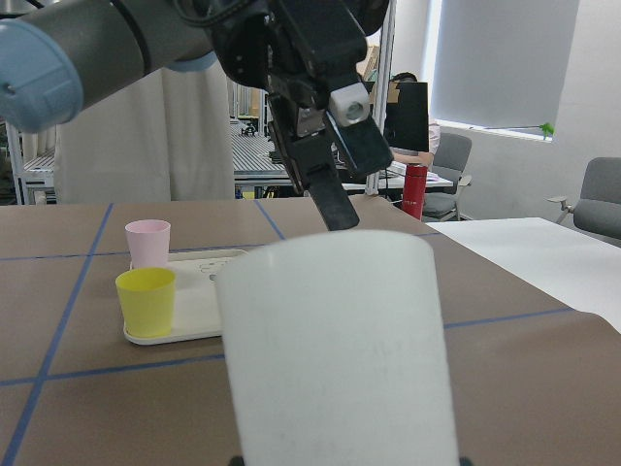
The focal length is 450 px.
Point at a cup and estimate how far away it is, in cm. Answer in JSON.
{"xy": [146, 290], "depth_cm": 57.9}
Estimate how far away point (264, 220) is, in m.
1.165
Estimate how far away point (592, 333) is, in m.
0.685
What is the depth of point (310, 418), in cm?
11.4
